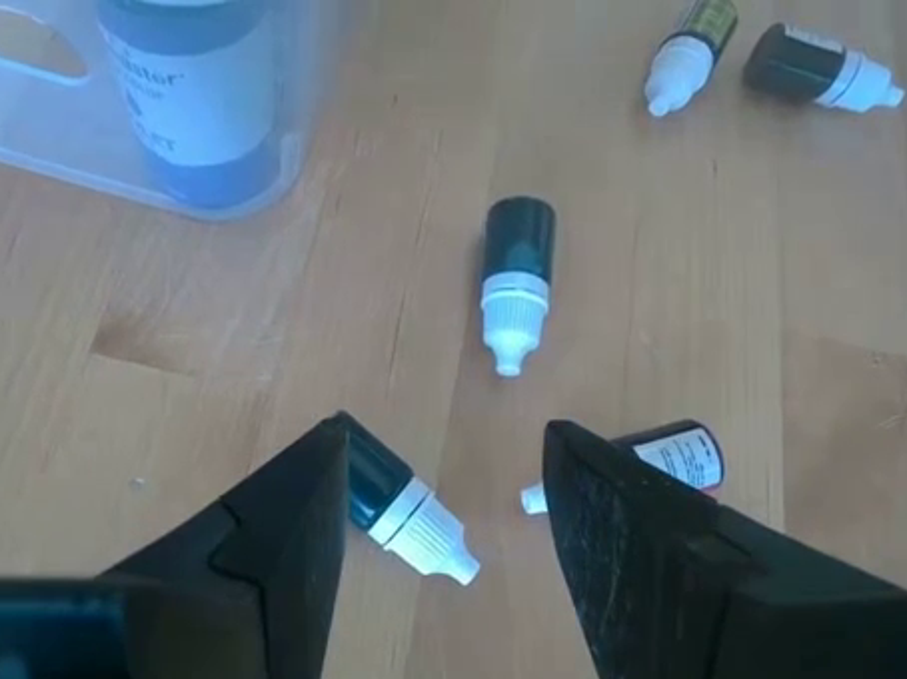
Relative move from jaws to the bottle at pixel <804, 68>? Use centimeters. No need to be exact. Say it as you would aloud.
right thirteen centimetres / up seven centimetres / forward fourteen centimetres
